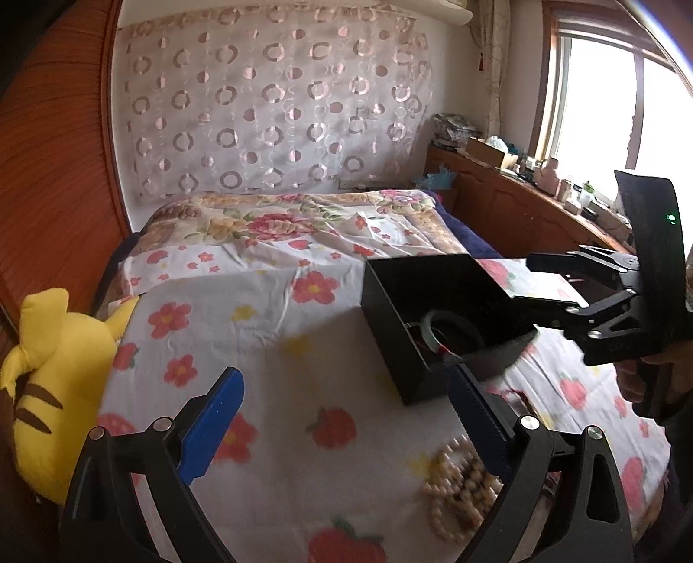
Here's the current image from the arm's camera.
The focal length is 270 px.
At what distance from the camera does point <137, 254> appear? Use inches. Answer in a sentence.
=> The range from the camera to point <137, 254> is 27.3in.
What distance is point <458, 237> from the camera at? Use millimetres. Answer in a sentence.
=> The distance between the lens and point <458, 237> is 1064mm.
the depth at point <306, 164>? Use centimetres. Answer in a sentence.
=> Relative to the camera, point <306, 164> sits at a depth of 178.0cm.
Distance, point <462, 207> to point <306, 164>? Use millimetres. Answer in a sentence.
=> The actual distance between point <462, 207> and point <306, 164> is close to 1180mm.
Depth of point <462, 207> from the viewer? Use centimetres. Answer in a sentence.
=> Point <462, 207> lies at roughly 171.7cm from the camera.
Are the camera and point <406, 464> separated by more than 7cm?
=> yes
